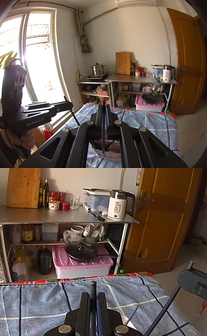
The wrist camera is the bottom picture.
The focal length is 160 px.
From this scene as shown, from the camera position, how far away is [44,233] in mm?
1459

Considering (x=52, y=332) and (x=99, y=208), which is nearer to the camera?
(x=52, y=332)

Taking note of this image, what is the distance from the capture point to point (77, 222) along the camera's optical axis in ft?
3.940

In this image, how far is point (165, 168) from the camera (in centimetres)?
129.3

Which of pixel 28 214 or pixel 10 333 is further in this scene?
pixel 28 214

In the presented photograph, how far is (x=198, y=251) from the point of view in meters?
2.956

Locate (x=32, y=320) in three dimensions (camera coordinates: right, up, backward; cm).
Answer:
(-21.2, -20.4, -42.3)

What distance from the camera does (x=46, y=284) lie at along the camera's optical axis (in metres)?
0.569

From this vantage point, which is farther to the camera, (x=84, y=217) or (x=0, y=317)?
(x=84, y=217)

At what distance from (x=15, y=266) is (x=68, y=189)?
89.6 cm

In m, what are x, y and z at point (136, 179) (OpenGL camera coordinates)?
(0.374, 0.806, -1.653)

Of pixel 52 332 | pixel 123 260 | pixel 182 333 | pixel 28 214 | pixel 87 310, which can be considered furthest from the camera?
pixel 123 260

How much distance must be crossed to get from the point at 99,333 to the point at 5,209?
4.870ft

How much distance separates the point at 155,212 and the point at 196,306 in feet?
3.757

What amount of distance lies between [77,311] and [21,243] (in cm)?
150.6

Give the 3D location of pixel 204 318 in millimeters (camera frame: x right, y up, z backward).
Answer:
(798, -506, -1009)

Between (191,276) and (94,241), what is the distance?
4.913 feet

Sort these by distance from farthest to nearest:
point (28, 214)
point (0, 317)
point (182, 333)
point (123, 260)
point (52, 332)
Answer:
point (123, 260) > point (28, 214) > point (182, 333) > point (0, 317) > point (52, 332)

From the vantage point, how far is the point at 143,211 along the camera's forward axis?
146.2 cm

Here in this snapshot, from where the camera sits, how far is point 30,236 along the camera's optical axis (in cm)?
141.6

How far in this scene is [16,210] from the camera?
1.227m

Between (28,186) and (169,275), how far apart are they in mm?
1938

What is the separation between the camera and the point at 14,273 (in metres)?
1.365
